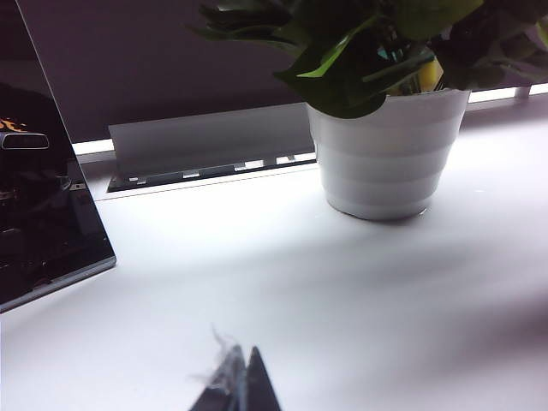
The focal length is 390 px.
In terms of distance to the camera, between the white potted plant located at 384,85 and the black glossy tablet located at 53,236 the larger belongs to the black glossy tablet.
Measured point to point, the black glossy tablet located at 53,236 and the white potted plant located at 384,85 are 0.283 meters apart.
